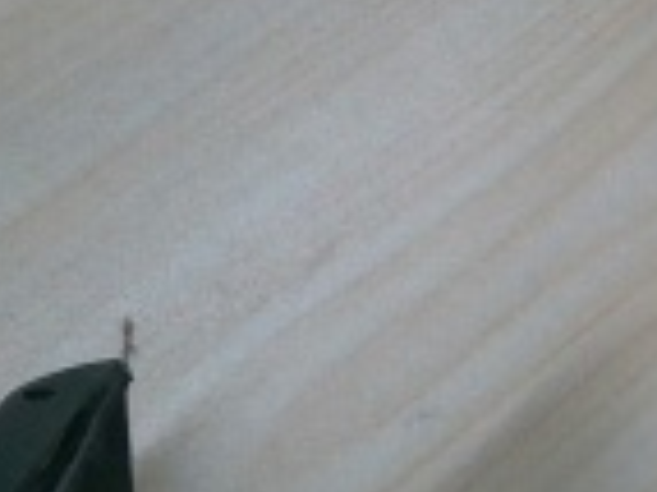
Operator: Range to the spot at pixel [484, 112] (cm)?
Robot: Maybe 13.6 cm.
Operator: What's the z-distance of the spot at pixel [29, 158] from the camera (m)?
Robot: Estimated at 0.127 m.
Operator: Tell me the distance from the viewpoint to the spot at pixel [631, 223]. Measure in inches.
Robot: 5.2 in.
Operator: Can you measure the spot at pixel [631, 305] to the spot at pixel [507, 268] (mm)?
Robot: 16 mm
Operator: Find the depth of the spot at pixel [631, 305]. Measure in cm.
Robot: The spot at pixel [631, 305] sits about 12.6 cm away.
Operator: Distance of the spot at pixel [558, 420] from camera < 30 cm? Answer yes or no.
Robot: yes
